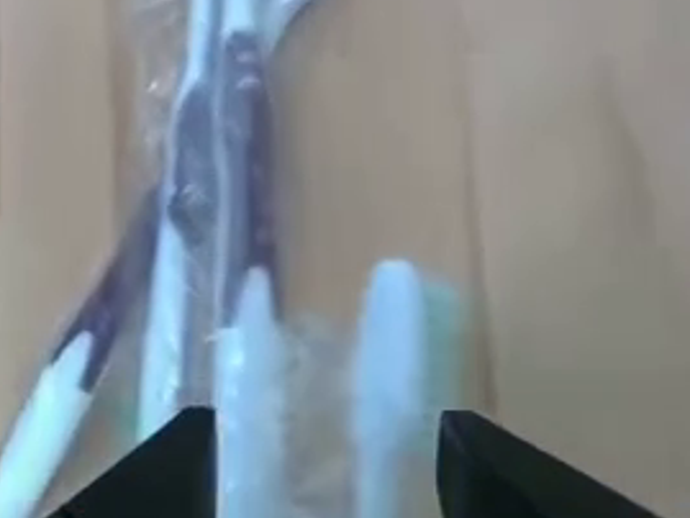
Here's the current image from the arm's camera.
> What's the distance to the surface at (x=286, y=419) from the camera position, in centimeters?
16.2 cm
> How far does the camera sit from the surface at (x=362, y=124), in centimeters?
16.7 cm
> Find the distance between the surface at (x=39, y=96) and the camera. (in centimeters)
21.7 cm
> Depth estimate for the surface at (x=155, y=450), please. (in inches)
3.5 in
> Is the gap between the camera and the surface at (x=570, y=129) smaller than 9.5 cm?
no
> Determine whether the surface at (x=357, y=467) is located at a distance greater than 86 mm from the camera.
yes
